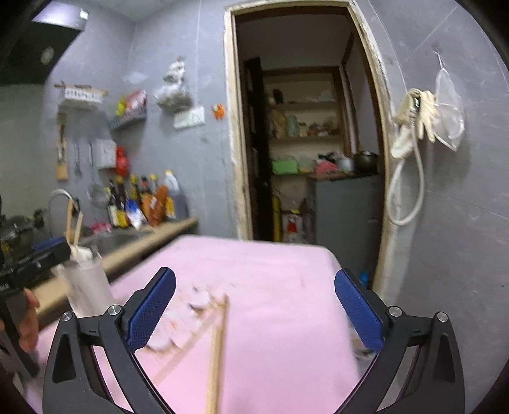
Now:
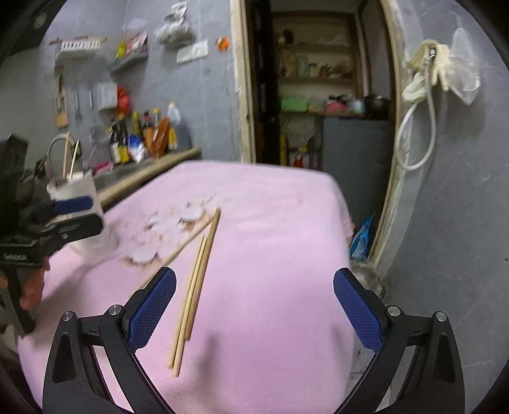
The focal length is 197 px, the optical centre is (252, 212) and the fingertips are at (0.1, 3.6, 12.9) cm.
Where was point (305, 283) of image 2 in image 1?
[315, 365]
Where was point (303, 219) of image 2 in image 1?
[307, 303]
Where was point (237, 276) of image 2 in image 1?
[253, 363]
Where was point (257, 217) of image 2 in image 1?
[265, 304]
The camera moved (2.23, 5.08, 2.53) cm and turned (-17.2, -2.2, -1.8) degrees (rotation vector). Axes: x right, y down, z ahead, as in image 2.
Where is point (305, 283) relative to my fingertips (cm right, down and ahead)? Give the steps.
Match in image 1: (315, 365)
Lens distortion: too large to triangulate
Depth ~ 18.6 cm
Right of the camera ~ 5.4 cm
Down from the camera ~ 7.2 cm
From the fingertips = (right, down, depth) - fingertips = (5.4, 7.2, 18.6) - (0.1, 3.6, 12.9) = (5.3, 3.6, 5.7) cm
Would closing now pinch that exact spot? no
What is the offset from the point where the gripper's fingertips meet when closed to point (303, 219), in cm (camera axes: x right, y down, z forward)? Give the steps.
Match in image 1: (307, 303)
Lens distortion: too large to triangulate
Depth ~ 28.9 cm
Right of the camera ~ 7.6 cm
Down from the camera ~ 0.9 cm
From the fingertips = (right, down, depth) - fingertips = (7.6, 0.9, 28.9) - (0.1, 3.6, 12.9) = (7.5, -2.7, 16.0) cm
Would closing now pinch that exact spot? no
